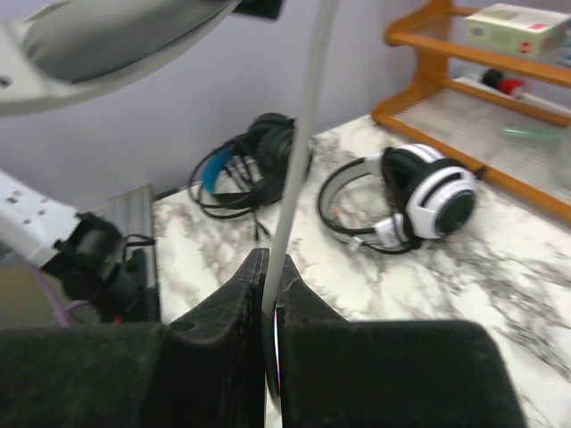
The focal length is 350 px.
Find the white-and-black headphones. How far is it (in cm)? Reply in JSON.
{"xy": [431, 187], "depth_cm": 40.5}
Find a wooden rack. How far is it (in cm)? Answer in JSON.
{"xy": [431, 20], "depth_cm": 61.2}
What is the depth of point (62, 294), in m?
0.560
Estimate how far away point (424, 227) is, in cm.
42.3
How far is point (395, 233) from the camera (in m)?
0.433
